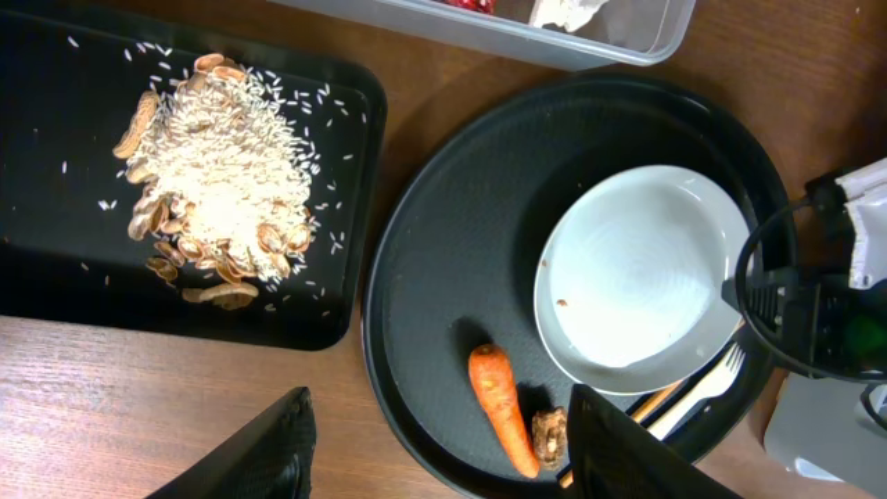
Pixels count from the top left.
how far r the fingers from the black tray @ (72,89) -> Approximately 32.8 cm
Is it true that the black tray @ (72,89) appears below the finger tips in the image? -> No
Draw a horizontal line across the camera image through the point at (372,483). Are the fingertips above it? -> Yes
